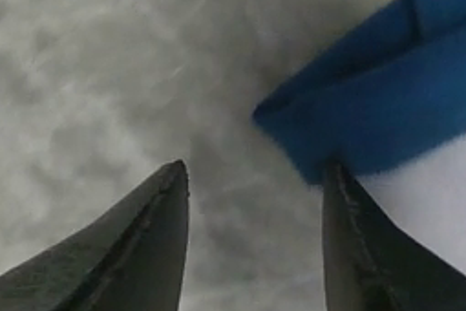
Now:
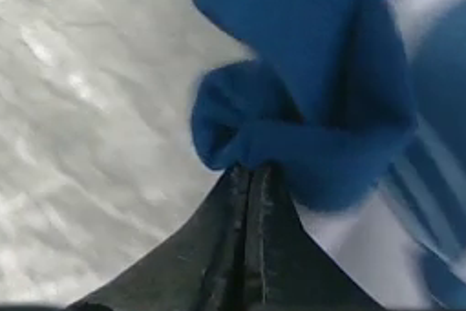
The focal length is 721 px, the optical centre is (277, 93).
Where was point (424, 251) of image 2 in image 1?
out of view
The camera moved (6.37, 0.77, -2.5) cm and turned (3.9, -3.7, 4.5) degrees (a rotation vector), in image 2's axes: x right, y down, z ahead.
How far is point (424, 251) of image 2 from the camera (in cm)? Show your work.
Same point in image 1: out of view, so can't triangulate
Depth ≈ 16.9 cm
